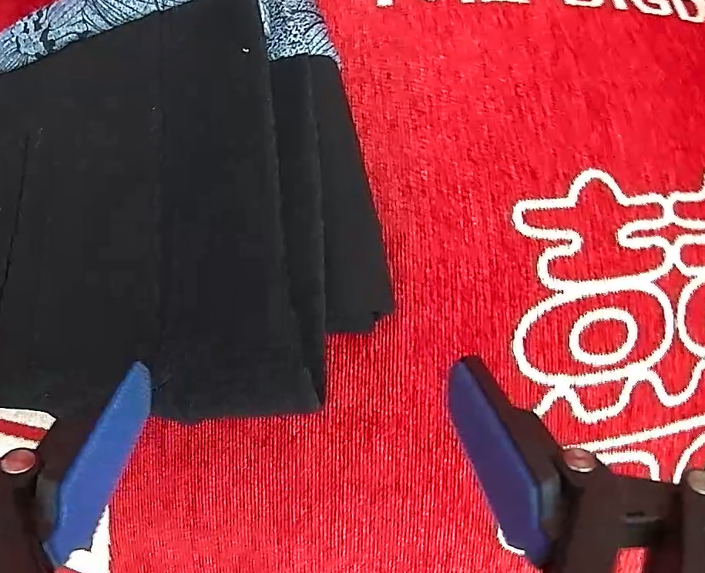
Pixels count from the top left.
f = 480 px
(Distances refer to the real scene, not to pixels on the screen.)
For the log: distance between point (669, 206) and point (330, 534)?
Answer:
8.6 inches or so.
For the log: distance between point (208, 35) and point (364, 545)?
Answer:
8.6 inches or so.
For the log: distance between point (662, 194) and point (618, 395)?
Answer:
3.8 inches or so.
